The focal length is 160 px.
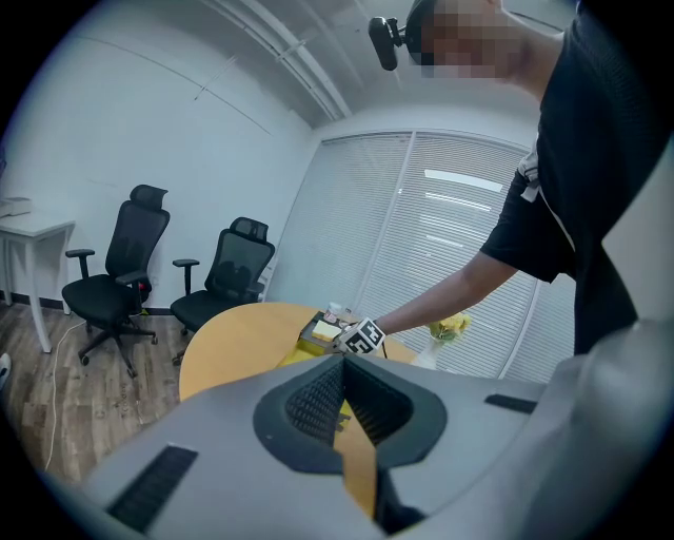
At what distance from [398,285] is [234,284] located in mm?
1319

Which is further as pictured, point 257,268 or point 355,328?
point 257,268

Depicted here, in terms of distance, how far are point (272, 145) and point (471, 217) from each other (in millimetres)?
1984

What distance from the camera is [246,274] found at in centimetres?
125.0

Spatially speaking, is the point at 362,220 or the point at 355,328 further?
the point at 362,220

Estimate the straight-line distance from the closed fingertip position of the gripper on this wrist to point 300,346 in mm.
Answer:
450

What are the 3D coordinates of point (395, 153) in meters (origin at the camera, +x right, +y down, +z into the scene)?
(0.484, -1.018, 1.140)

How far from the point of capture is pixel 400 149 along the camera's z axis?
1.117 metres

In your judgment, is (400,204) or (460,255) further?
(400,204)

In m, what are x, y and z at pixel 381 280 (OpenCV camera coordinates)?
(0.300, 0.058, 1.096)

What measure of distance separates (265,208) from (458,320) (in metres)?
1.862

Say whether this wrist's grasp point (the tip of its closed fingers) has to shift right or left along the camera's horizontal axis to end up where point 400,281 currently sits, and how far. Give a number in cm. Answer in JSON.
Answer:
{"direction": "right", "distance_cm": 40.7}

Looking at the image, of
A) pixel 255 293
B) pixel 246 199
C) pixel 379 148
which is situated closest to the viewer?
pixel 255 293

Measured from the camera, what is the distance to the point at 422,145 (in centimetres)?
101.9

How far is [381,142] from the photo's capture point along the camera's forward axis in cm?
121.6

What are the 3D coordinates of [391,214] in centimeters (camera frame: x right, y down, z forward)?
(38.6, -42.4, 110.9)

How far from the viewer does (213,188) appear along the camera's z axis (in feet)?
3.719

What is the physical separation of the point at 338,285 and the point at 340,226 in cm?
50.4

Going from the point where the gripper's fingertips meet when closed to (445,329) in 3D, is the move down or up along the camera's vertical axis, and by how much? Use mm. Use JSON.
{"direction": "down", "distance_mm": 148}

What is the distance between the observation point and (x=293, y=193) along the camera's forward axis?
174.3 centimetres

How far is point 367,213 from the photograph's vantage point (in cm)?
121.6

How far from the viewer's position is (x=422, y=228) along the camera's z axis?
38.83 inches

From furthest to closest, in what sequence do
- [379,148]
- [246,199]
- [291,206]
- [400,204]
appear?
1. [291,206]
2. [246,199]
3. [379,148]
4. [400,204]

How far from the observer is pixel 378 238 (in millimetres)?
1135

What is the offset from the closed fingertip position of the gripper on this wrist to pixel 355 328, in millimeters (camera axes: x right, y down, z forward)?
(29, 74, 234)

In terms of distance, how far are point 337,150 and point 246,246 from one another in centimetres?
136.0

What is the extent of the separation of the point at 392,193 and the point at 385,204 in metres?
0.101
